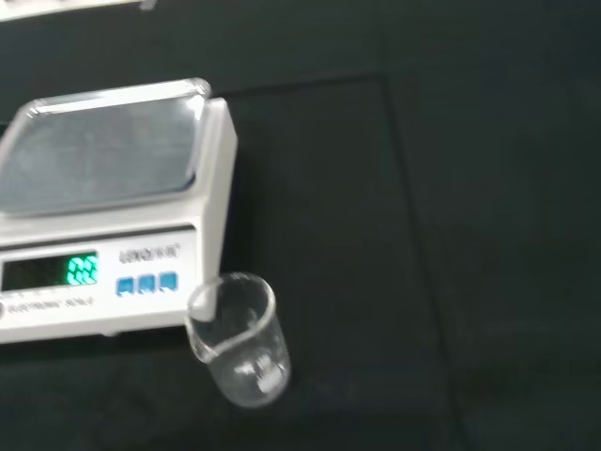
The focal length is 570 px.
**Pixel 205,417 — depth?**
approximately 0.370 m

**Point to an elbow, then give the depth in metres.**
No elbow in view, so I can't say.

**i need the depth for the scale at 104,216**
approximately 0.448 m

